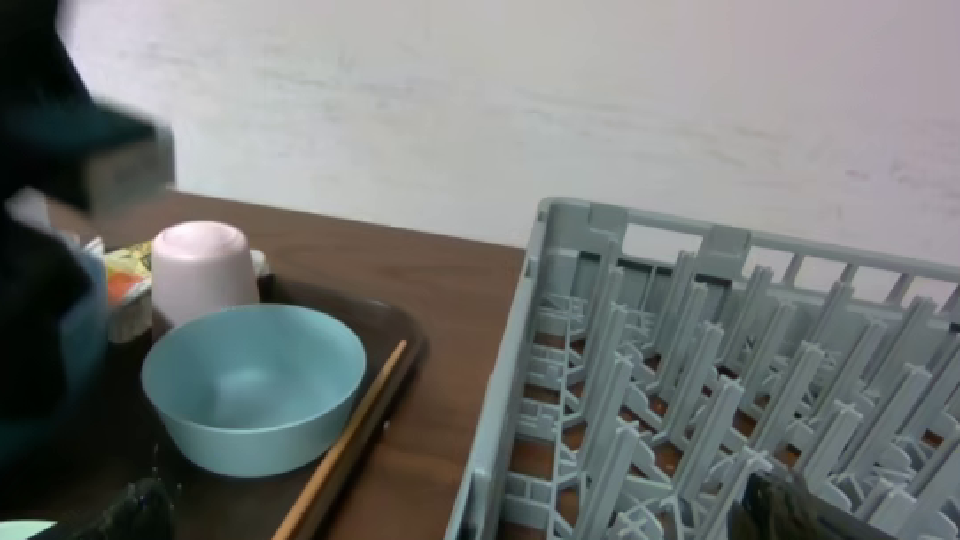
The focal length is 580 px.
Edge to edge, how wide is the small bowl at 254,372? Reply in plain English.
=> Maybe 0.111 meters.
